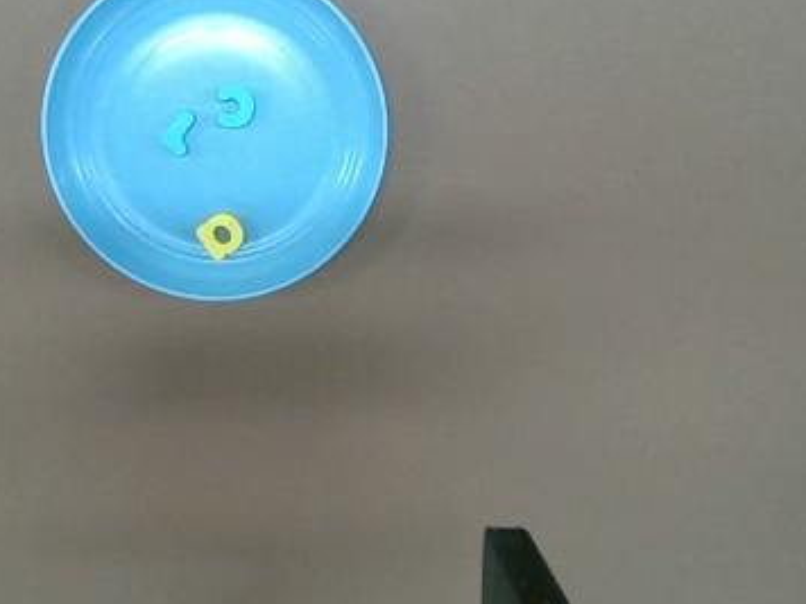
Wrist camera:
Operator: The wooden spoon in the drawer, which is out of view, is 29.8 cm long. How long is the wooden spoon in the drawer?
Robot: The wooden spoon is 29.8 cm long.
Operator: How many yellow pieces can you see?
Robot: There is one yellow piece.
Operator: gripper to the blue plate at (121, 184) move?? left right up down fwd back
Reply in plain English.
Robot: Relative to the jaws and in their own frame, the blue plate at (121, 184) is 8.7 cm left, 4.9 cm up and 36.3 cm forward.
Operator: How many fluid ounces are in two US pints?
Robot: 32 US fluid ounces
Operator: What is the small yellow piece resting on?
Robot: The blue plate
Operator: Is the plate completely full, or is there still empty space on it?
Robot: There is still plenty of empty space on the plate.
